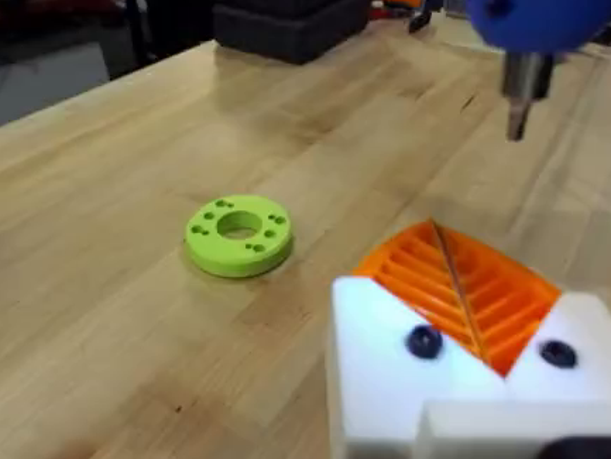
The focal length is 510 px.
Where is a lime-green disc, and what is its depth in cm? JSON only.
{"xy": [239, 228], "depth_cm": 44.7}
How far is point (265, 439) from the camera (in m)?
0.30
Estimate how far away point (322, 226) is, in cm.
45.8
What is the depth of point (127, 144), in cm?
56.3
